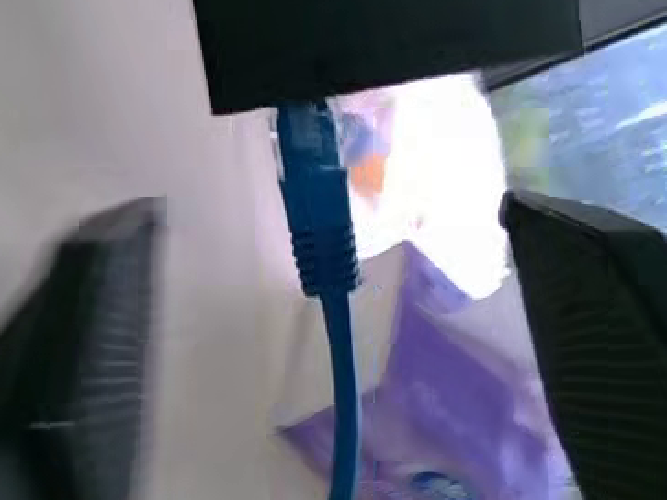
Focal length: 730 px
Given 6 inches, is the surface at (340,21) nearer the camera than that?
Yes
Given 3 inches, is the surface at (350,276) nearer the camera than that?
No
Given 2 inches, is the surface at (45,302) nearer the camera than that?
No
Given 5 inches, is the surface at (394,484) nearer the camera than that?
No
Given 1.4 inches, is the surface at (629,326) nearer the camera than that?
No
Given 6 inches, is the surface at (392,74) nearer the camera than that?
Yes
